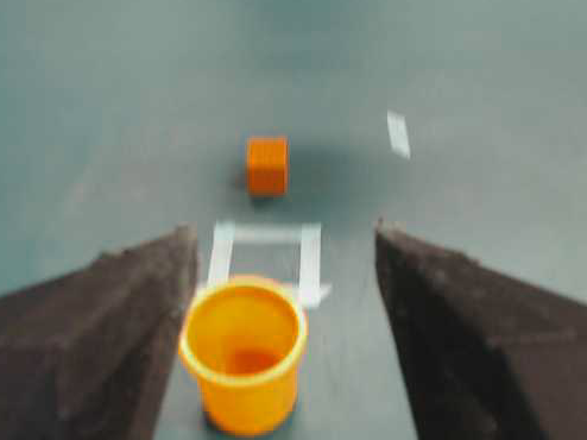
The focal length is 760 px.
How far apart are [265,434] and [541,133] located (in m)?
0.317

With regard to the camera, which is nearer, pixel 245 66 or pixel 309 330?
pixel 309 330

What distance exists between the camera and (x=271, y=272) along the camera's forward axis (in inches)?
17.33

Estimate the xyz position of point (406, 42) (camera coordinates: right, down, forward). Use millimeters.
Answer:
(99, -154, 658)

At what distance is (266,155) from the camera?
1.621ft

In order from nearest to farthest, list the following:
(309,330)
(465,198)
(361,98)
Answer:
(309,330) < (465,198) < (361,98)

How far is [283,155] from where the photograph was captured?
494 mm

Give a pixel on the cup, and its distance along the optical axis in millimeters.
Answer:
[244, 354], 386 millimeters

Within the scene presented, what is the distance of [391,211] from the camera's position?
487 mm

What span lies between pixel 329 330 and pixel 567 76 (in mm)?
336

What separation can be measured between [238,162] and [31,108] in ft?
0.590

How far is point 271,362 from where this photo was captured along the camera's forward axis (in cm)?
38.9

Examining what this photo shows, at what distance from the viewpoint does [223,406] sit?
337 millimetres

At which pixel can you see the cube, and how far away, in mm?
(266, 164), 486 mm

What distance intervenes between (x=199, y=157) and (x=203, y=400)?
0.706 ft

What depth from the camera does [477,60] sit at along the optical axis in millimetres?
633

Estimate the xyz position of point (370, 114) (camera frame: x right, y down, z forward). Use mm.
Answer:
(58, -79, 572)

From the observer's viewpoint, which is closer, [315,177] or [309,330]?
[309,330]

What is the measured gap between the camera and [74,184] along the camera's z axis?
0.511 m
